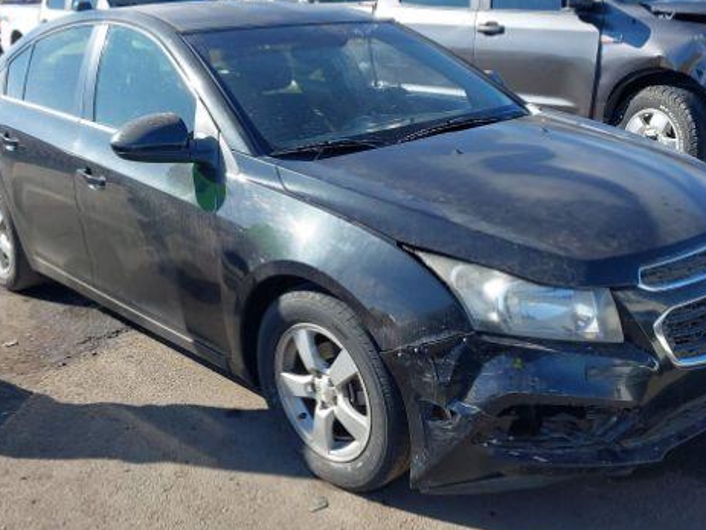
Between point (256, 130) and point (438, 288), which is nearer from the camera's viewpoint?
point (438, 288)

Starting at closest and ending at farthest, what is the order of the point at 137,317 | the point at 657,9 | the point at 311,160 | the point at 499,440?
the point at 499,440 → the point at 311,160 → the point at 137,317 → the point at 657,9

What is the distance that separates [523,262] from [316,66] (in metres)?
1.65

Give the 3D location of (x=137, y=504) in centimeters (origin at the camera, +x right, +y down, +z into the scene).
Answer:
(-79, 88, 325)

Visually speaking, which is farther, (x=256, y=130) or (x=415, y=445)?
(x=256, y=130)

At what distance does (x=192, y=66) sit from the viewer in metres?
3.65

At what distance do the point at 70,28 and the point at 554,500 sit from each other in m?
3.36

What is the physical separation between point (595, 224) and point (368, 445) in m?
1.08

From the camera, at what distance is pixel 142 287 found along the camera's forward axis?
3.94m

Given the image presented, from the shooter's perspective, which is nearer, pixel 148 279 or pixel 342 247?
pixel 342 247

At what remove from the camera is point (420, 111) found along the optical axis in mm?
3871

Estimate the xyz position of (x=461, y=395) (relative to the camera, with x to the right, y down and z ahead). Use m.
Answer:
(0.33, 0.40, 2.65)

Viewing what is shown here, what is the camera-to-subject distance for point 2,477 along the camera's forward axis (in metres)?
3.49

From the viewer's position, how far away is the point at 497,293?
104 inches

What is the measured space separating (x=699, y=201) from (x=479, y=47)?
478 centimetres

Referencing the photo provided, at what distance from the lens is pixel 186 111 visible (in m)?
3.61

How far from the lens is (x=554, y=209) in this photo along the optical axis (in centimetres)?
288

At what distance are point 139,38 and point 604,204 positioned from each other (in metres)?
2.28

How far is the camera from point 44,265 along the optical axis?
4.81m

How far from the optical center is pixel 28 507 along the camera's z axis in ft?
10.8

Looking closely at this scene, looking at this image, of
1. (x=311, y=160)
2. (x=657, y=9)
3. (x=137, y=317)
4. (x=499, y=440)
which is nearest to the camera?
(x=499, y=440)

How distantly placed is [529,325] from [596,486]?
2.92 ft

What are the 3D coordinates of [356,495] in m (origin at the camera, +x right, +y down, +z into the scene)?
(0.01, 0.85, 3.19)
